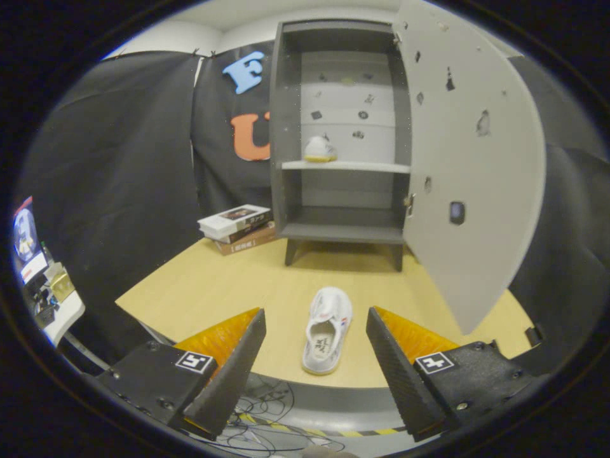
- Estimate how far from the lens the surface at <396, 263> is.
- approx. 61.0 centimetres
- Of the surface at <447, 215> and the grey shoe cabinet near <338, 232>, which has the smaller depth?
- the surface at <447, 215>
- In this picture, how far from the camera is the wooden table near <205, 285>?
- approx. 50.1 centimetres
